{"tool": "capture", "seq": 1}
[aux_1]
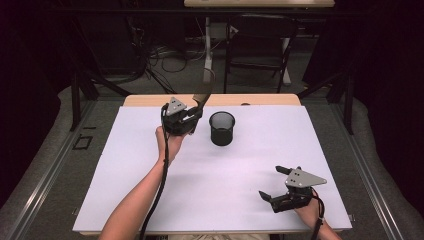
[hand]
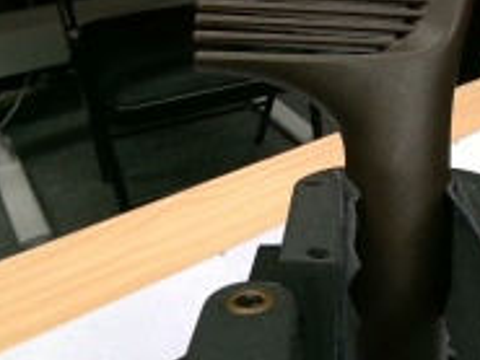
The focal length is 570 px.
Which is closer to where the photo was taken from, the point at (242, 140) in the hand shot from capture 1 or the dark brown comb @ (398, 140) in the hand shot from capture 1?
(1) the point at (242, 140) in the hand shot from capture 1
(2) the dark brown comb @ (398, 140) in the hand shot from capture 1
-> 2
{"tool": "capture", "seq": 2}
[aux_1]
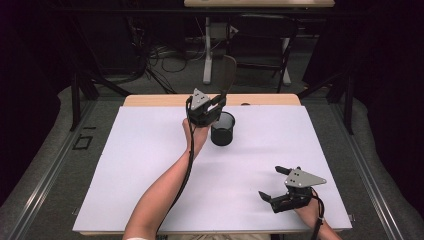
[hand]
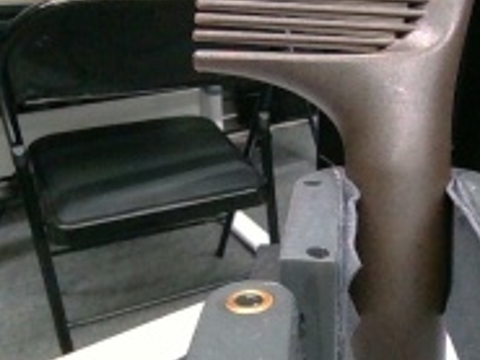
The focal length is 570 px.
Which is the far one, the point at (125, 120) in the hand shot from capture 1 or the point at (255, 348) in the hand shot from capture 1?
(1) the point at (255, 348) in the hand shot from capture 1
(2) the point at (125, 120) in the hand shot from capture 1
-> 2
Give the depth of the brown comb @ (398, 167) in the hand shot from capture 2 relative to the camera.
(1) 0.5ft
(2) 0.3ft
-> 2
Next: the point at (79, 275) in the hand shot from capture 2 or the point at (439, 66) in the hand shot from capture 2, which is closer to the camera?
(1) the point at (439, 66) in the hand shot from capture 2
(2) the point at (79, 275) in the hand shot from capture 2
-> 1
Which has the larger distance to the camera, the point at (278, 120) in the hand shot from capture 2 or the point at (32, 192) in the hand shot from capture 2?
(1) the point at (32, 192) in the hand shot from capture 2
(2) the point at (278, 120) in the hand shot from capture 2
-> 2
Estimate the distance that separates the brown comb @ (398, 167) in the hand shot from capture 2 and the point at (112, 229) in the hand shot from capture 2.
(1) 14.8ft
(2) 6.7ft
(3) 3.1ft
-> 3
